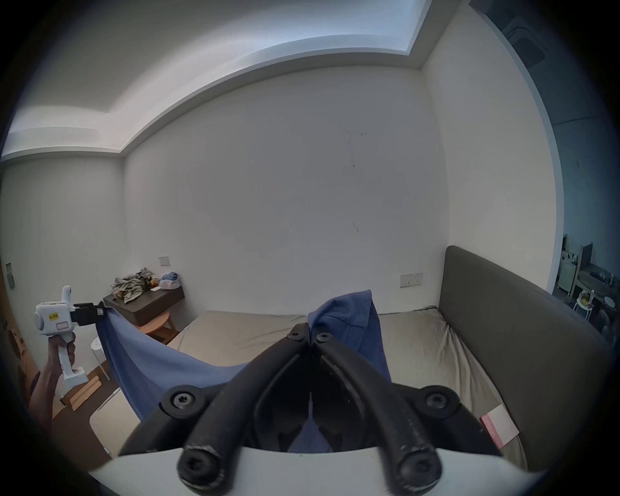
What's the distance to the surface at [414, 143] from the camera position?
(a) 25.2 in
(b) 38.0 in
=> b
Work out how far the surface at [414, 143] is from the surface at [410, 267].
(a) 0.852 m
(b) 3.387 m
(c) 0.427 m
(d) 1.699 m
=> a
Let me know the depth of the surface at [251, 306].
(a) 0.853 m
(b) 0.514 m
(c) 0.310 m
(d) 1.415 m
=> d
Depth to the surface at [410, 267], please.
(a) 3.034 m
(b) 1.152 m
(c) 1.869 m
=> b
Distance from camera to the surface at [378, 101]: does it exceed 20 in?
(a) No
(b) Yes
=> b
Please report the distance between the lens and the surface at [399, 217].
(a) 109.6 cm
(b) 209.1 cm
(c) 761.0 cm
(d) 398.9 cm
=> a
